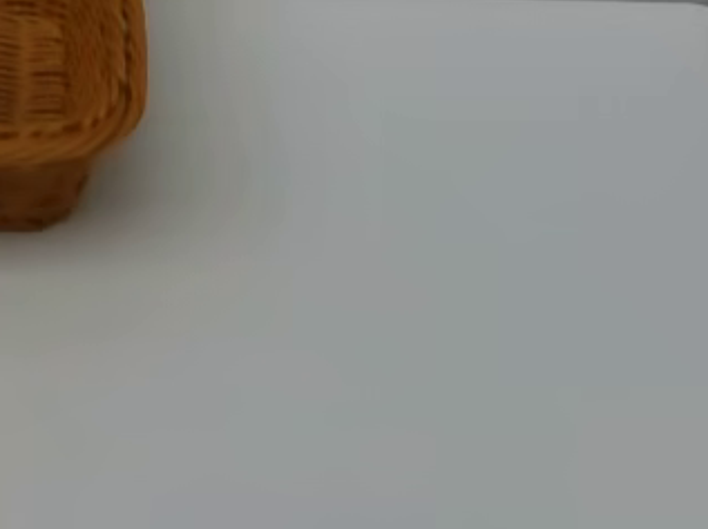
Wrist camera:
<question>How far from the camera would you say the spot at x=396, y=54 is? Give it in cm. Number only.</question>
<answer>65.5</answer>
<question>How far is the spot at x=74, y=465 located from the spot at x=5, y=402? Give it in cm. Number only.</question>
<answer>3.8</answer>
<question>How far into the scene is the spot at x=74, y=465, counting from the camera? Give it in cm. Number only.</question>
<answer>45.9</answer>
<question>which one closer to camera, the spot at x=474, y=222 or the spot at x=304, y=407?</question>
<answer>spot at x=304, y=407</answer>
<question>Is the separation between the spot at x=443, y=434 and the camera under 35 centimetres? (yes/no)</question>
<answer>no</answer>
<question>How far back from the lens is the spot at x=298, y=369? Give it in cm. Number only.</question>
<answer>50.3</answer>
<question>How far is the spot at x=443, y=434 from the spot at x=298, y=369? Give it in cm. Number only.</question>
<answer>6.0</answer>
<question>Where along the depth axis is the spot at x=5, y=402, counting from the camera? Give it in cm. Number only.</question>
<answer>47.5</answer>
